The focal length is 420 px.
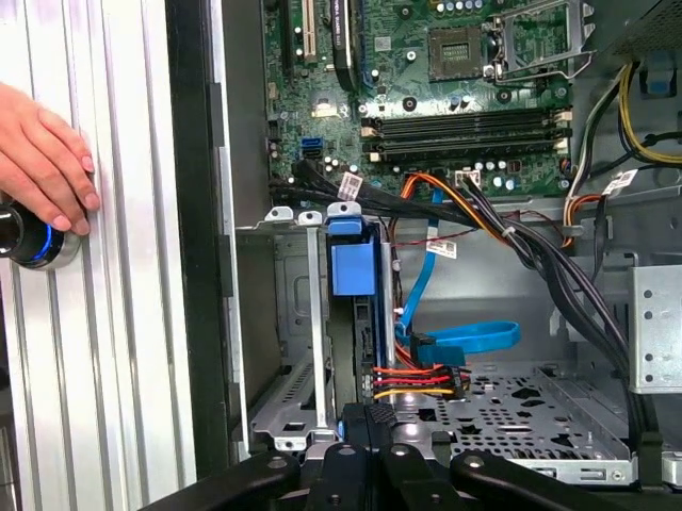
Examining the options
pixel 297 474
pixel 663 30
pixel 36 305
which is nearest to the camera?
pixel 297 474

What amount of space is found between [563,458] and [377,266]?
0.144m

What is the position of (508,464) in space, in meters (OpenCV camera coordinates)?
(0.043, 0.051, 0.105)

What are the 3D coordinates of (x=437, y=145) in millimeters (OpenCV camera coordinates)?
(80, -92, 339)

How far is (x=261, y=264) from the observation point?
0.339 m

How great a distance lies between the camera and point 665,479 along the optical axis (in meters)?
0.196

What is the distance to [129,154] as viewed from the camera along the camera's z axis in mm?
401

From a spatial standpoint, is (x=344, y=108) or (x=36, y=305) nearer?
(x=344, y=108)

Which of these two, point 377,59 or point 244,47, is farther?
point 377,59

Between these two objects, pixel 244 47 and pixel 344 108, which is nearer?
pixel 244 47

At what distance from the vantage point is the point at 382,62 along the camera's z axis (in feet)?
1.145

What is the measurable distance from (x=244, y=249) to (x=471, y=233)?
0.633ft

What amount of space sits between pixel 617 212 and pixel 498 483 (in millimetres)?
237

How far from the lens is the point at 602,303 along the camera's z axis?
250 mm

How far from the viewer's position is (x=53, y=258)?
1.290 ft

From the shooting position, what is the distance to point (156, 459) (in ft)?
1.349

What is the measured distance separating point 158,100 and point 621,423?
44.6cm

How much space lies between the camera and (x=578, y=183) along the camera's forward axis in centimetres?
32.4

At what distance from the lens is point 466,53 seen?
0.339 meters

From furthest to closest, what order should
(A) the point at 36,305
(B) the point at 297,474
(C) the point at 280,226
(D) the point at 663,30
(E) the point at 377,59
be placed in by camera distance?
(A) the point at 36,305 > (E) the point at 377,59 > (D) the point at 663,30 > (C) the point at 280,226 > (B) the point at 297,474

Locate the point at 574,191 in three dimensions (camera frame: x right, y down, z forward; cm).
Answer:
(18.2, -5.3, 32.3)

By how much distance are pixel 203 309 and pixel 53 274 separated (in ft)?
0.984

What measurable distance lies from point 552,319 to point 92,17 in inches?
19.15
